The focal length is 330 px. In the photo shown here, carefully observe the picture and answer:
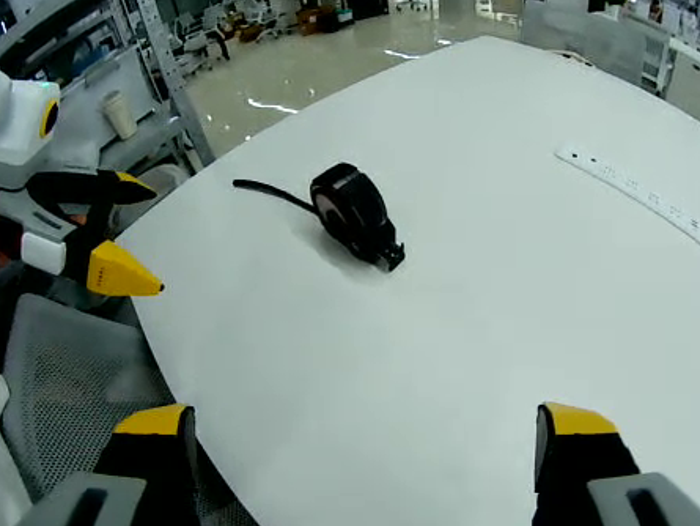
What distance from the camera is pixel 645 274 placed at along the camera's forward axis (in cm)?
26.7

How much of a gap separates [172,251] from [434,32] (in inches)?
169.27

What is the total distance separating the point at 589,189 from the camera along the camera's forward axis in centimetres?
35.8

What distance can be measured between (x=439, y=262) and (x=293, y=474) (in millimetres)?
242

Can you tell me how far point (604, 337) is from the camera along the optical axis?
0.242 meters

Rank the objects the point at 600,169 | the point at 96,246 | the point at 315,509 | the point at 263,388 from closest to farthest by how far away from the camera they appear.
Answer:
the point at 96,246 < the point at 315,509 < the point at 263,388 < the point at 600,169

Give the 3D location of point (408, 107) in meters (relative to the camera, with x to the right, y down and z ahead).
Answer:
(0.101, -0.276, 0.541)

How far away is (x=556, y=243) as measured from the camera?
1.040ft

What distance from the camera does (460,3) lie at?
13.970ft

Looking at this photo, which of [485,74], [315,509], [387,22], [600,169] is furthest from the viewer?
[387,22]

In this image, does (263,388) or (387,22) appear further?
(387,22)

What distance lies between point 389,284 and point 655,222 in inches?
14.83

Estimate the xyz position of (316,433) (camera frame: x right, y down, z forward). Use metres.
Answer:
(-0.028, 0.139, 0.245)

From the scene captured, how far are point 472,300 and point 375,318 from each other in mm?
93

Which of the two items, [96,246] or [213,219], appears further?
[213,219]

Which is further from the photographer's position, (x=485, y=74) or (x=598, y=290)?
(x=485, y=74)

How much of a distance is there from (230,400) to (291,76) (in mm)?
3246

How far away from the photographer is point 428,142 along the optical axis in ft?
1.521

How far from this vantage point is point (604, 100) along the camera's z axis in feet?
1.693

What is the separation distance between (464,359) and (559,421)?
0.613 ft

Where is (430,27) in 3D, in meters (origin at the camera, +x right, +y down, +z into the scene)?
(1.011, -3.100, 3.505)

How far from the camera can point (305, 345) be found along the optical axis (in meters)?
0.297

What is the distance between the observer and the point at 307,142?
0.514 meters
